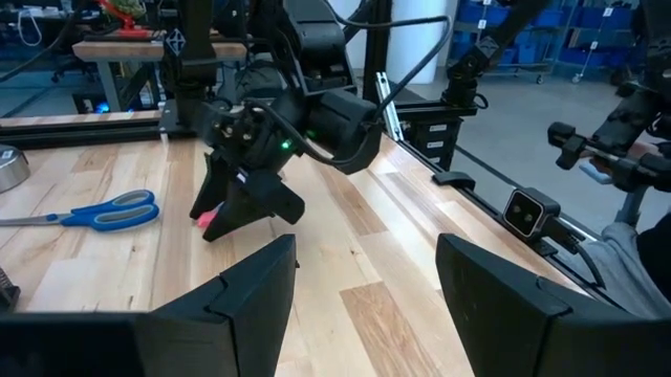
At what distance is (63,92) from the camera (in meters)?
3.52

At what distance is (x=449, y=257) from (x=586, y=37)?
6226 mm

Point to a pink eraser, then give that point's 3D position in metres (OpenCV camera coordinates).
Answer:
(204, 218), at (-0.157, 0.031, 0.402)

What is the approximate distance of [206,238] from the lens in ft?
1.21

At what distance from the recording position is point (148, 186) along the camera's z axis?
0.48 meters

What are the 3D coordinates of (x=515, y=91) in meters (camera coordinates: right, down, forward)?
(2.601, -1.472, 4.939)

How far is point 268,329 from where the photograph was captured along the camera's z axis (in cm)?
7.9

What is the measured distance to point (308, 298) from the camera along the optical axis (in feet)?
1.03

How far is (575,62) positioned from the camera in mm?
4918

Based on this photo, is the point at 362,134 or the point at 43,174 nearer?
the point at 362,134

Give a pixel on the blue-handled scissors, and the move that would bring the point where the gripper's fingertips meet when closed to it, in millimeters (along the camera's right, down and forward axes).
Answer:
[100, 213], offset (-291, 6, 288)

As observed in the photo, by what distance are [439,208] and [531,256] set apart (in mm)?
124

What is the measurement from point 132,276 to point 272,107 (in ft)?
0.70

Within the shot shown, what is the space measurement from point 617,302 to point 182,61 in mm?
648

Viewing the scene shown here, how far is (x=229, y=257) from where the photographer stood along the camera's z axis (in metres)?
0.36

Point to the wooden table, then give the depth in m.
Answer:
(346,236), 0.397 m

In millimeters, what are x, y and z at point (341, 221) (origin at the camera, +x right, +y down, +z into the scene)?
(4, 37, 422)

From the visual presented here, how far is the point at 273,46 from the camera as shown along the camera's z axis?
34.8 cm

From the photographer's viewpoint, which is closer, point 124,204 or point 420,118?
point 124,204

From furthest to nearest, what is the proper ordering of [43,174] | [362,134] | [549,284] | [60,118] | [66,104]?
[66,104] → [60,118] → [43,174] → [362,134] → [549,284]
